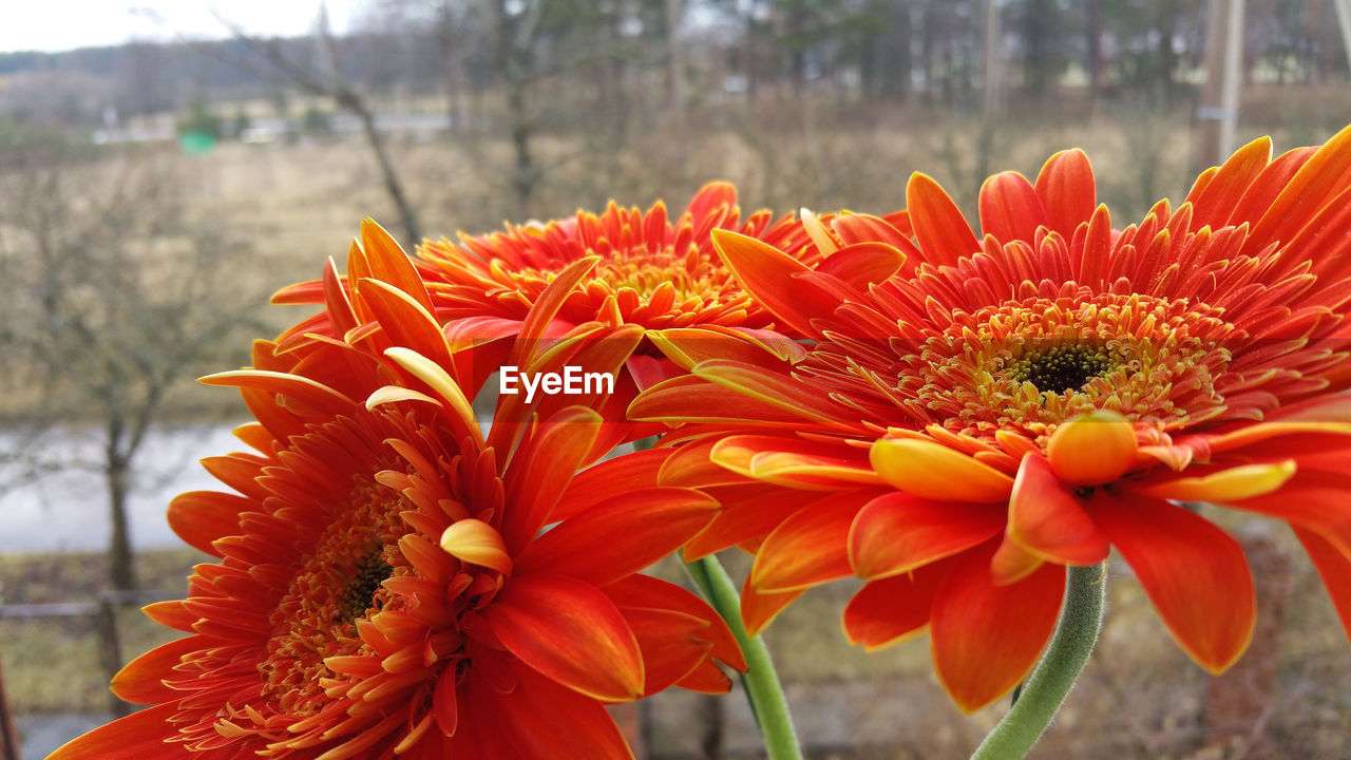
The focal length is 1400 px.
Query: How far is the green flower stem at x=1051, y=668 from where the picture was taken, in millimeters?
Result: 180 mm
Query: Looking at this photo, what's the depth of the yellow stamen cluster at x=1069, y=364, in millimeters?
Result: 202 mm
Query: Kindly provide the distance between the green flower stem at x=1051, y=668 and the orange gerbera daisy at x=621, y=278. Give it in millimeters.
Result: 102 mm
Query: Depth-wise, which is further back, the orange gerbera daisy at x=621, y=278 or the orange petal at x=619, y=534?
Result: The orange gerbera daisy
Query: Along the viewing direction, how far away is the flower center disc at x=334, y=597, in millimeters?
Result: 200 mm
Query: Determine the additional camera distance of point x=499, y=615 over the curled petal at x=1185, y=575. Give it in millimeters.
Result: 24 mm
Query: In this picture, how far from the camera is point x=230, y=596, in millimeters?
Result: 202 mm
